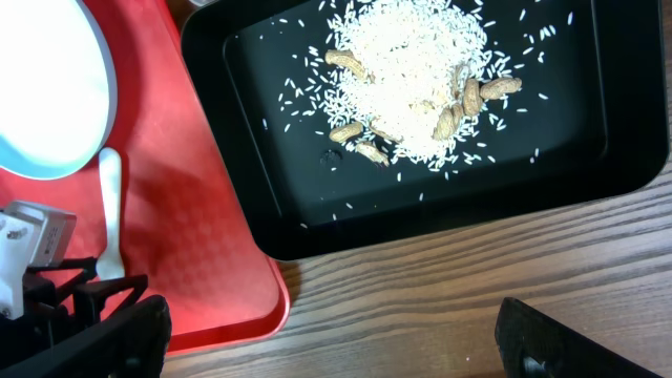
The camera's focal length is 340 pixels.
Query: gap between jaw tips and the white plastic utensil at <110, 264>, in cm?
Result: ~33.2 centimetres
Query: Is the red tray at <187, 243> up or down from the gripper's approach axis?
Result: Down
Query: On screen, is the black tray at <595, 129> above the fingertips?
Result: Yes
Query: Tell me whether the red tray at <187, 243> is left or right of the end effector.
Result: Left
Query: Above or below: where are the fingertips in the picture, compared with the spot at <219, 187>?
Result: Below
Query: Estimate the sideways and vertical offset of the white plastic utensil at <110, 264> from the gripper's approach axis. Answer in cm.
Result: Left 22.4 centimetres and down 13.9 centimetres
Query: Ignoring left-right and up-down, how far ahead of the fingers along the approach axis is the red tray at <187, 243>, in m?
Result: ~0.197 metres
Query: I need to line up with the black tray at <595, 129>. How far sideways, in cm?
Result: Right 17.8 centimetres
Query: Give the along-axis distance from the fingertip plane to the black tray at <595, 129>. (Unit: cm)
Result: ~15.4 centimetres
